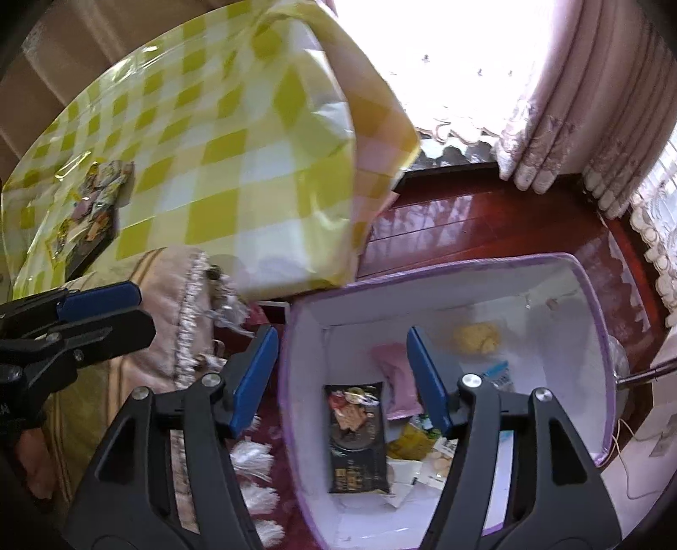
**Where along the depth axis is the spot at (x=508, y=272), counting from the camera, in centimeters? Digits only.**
21.6

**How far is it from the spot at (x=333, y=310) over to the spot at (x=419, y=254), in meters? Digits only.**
0.726

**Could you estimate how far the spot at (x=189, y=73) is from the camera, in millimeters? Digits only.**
359

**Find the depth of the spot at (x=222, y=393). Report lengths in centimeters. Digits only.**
7.2

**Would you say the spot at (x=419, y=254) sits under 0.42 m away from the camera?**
No.

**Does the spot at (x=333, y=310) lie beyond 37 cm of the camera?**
No.

